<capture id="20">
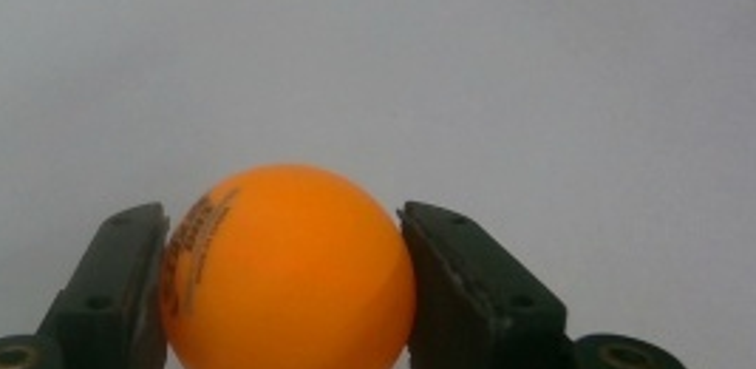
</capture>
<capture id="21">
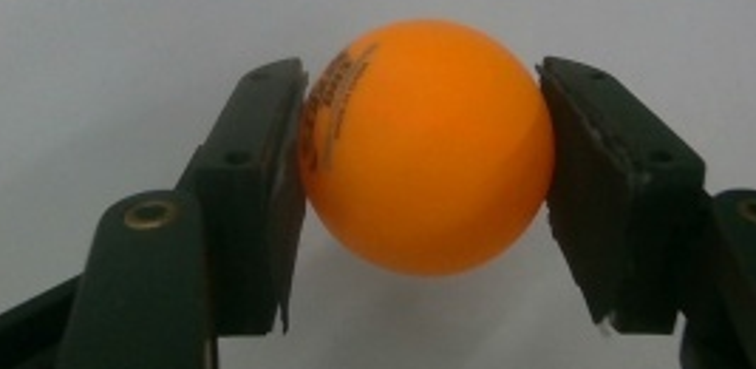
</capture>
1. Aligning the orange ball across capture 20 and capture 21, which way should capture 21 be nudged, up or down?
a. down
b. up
a
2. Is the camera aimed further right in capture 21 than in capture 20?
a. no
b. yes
a
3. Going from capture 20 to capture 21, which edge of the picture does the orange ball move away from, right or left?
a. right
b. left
b
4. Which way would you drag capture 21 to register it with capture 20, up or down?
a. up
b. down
b
